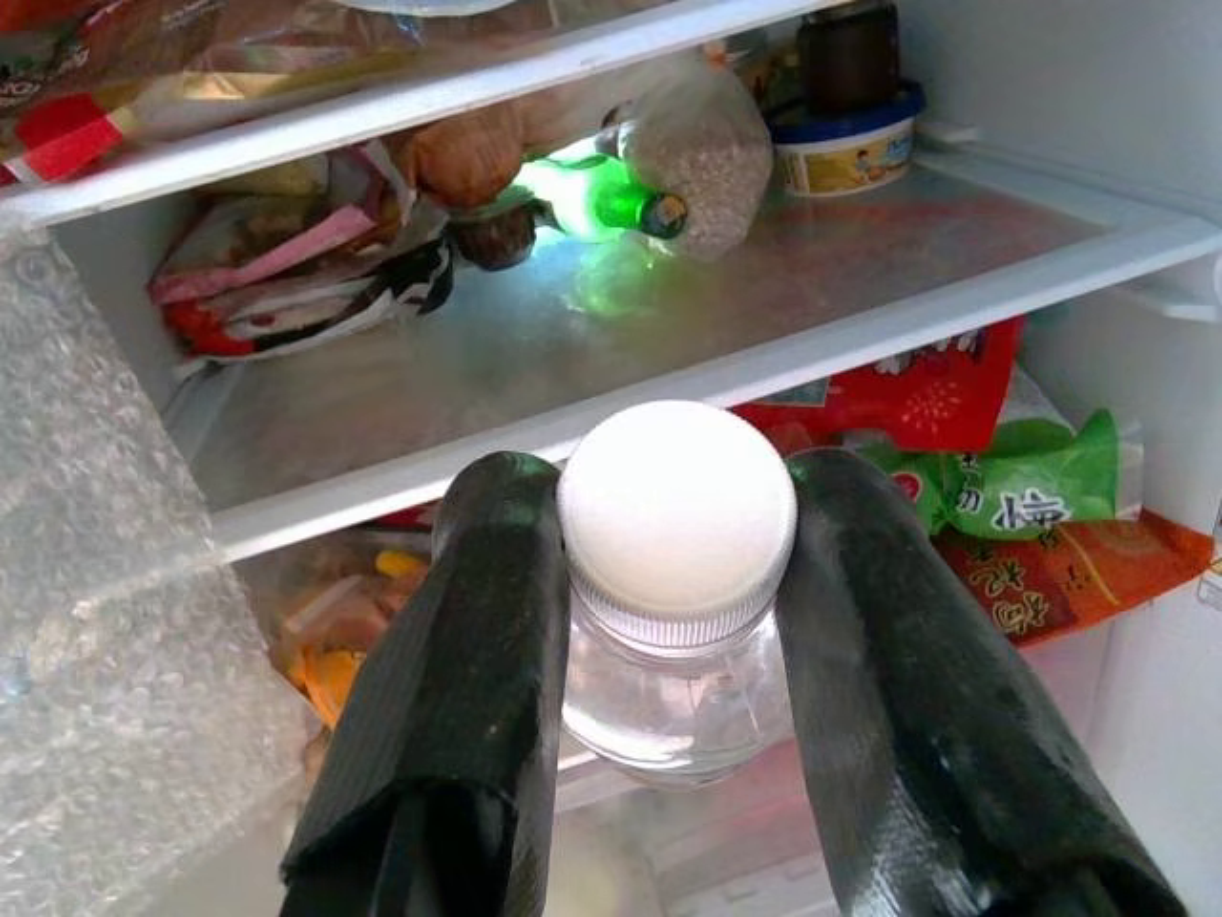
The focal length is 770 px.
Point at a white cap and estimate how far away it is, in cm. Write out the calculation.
Pixel: (676, 495)
Opposite edges: (658, 401), (703, 645)
Apparent size = √((703 − 658)² + (645 − 401)²) = 248 px
True size ≈ 3.0 cm
Depth = focal length × true size ÷ apparent size = 770 × 3.0 ÷ 248 = 9.3 cm
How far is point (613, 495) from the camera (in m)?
0.091
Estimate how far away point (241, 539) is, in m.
0.348
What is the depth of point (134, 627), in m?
0.269
